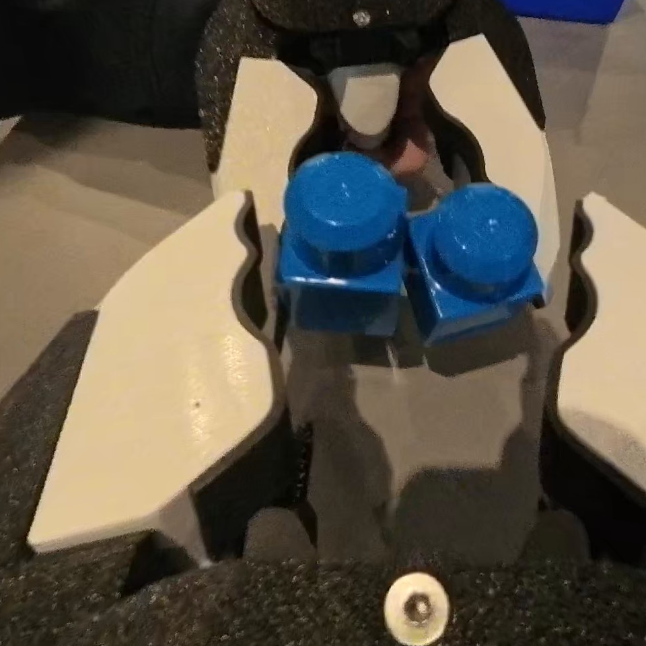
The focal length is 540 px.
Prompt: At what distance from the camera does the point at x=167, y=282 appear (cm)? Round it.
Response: 10

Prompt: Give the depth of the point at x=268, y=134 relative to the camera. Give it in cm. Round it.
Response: 17

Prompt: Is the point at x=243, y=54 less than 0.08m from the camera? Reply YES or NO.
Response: NO

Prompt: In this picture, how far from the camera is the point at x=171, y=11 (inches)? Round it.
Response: 10

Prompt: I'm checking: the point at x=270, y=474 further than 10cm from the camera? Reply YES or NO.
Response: NO

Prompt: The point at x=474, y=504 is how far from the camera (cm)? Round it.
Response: 19

